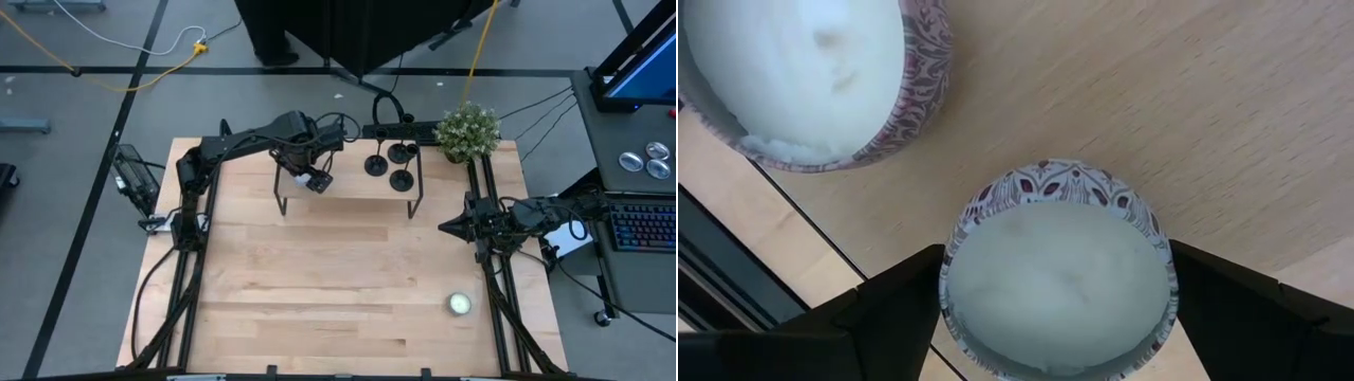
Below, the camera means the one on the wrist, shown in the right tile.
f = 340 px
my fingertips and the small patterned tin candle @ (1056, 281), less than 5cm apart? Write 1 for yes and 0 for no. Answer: 1
